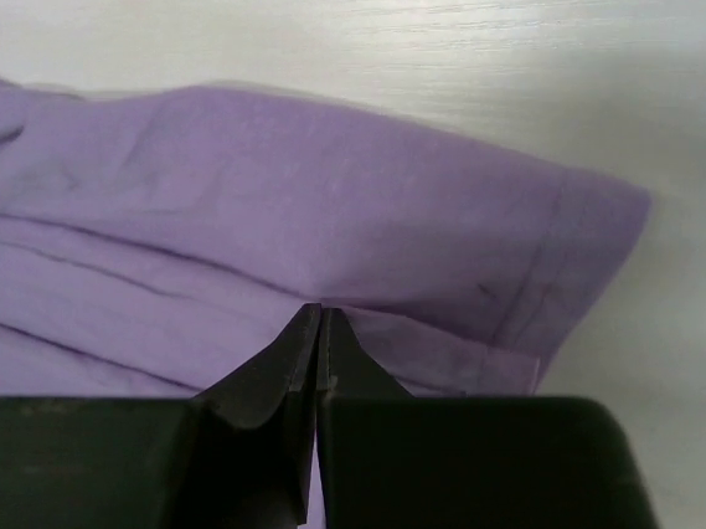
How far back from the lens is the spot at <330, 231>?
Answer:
160 millimeters
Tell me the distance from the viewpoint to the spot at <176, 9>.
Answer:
150 millimeters
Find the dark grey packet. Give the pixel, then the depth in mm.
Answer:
not in frame
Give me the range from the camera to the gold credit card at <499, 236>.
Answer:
no gold credit card visible
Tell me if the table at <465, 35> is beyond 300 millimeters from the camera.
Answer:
no
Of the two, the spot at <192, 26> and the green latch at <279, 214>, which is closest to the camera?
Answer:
not visible
